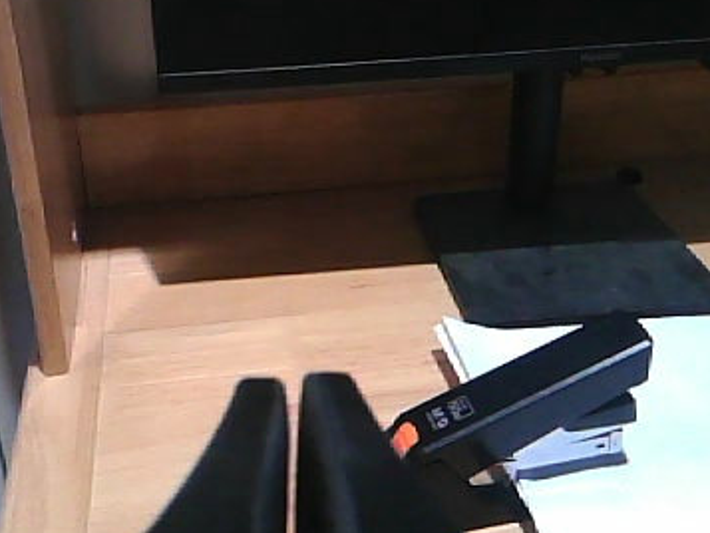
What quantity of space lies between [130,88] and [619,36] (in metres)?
0.364

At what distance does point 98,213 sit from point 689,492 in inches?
18.10

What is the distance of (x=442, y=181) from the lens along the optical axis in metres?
0.787

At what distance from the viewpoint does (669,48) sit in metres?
0.600

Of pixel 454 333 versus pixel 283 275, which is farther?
pixel 283 275

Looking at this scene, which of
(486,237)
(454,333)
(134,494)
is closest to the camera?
(134,494)

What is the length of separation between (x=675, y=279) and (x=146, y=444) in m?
0.356

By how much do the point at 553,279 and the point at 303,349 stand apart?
0.175 m

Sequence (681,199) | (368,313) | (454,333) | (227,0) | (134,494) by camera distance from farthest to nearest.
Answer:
(681,199)
(368,313)
(454,333)
(227,0)
(134,494)

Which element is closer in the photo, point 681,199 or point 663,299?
point 663,299

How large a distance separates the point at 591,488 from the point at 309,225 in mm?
313

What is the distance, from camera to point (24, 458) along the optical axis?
0.515 metres

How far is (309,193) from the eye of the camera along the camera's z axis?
775 millimetres

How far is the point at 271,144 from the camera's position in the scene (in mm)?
756

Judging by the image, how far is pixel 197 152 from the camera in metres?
0.748

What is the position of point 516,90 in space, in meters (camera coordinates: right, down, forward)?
(0.113, -0.125, 0.703)

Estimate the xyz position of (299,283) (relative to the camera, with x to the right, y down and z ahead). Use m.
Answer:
(-0.039, 0.012, 0.667)

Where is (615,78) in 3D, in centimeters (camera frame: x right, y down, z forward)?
(20.4, -14.8, 78.6)

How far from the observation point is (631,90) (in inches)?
31.30

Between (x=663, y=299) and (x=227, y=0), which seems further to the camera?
(x=663, y=299)

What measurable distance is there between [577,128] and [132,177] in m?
0.357

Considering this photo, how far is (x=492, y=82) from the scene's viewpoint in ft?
2.503

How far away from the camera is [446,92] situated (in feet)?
2.493
